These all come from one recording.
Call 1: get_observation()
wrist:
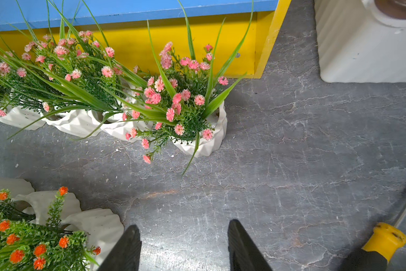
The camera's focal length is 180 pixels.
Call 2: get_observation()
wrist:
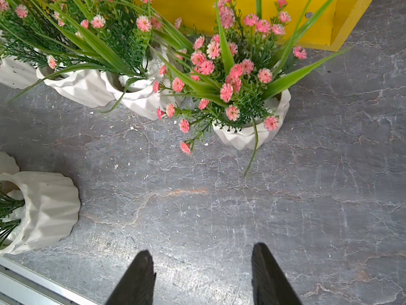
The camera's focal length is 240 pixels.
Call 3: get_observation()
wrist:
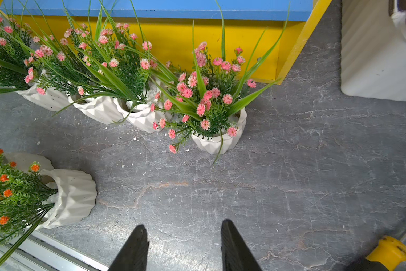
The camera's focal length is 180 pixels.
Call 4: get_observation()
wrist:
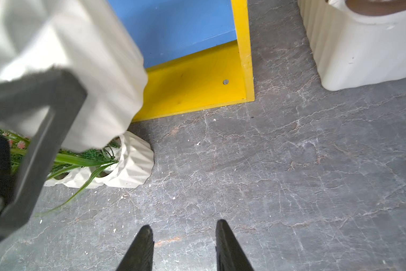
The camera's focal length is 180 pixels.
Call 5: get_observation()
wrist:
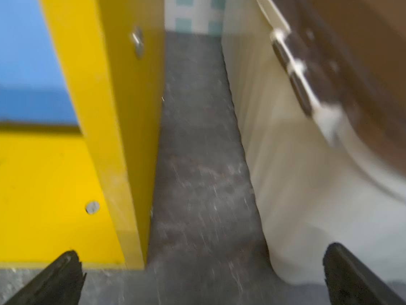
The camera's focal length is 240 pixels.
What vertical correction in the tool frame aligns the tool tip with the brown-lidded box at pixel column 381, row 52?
2.9 inches up.

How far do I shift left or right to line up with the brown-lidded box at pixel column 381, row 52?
2.2 inches to the right.

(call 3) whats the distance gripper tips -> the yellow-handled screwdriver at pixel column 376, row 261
11.7 inches.

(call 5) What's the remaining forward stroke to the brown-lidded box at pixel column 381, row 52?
0.6 inches.

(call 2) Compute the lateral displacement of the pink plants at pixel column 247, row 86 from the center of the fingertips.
1.3 inches to the right.

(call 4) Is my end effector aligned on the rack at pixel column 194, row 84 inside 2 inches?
Yes.

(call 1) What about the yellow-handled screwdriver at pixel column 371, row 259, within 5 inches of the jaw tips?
No.

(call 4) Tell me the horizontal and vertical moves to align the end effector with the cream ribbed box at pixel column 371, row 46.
6.9 inches to the right, then 3.3 inches up.

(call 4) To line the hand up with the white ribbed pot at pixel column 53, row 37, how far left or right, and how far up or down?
2.1 inches to the left, then 3.5 inches up.

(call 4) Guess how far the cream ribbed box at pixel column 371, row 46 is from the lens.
6.5 inches.

